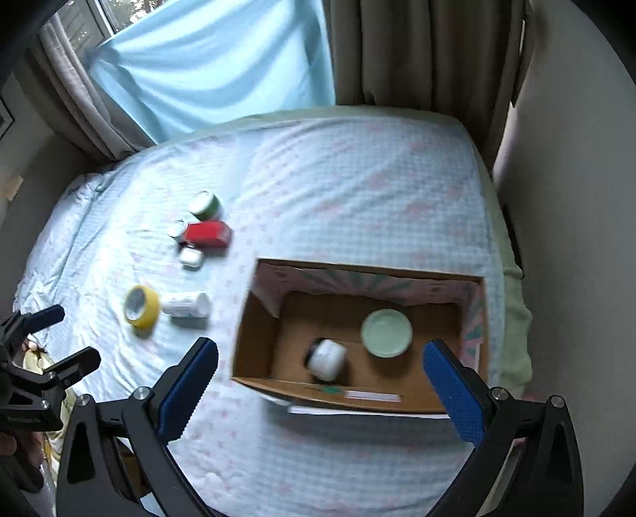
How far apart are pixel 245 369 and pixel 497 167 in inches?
36.40

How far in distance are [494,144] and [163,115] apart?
1.44m

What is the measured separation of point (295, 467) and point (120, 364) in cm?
46.9

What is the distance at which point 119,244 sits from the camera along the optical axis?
578 mm

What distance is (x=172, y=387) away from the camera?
71mm

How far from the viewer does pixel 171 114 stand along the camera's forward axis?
86.6cm

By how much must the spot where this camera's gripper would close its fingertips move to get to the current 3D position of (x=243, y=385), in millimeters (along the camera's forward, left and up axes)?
(143, 93, -107)

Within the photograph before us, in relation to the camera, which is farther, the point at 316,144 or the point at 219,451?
the point at 316,144

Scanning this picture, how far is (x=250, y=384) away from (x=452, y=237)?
40.1 cm

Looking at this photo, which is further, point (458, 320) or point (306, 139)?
point (306, 139)

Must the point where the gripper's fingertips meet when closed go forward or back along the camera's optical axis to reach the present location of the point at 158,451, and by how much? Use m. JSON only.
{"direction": "back", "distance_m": 0.087}

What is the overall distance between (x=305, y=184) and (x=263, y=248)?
0.554 ft

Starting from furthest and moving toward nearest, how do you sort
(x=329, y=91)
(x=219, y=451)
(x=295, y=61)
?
(x=329, y=91) → (x=295, y=61) → (x=219, y=451)

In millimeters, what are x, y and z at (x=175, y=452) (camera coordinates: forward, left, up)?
(315, 276, -354)

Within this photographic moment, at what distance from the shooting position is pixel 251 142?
2.013ft

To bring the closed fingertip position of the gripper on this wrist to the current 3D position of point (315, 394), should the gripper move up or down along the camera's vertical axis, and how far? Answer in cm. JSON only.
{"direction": "down", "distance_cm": 11.1}

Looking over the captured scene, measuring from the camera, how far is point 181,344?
1.358 feet

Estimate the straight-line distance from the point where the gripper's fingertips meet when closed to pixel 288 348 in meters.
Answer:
0.26

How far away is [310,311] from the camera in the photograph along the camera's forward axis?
389 mm

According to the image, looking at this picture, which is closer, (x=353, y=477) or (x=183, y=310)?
(x=353, y=477)

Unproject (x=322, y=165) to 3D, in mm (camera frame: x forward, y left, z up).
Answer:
(522, -11, 240)

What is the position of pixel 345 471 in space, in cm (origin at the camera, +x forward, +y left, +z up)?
(26.9, -4.1, -29.8)

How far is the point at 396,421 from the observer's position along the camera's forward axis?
29.2 centimetres

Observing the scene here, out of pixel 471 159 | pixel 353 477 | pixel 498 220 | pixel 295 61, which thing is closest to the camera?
pixel 353 477

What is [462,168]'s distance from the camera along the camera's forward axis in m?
0.45

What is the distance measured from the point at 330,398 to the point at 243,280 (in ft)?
0.91

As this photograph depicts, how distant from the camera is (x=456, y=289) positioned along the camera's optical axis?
29.7cm
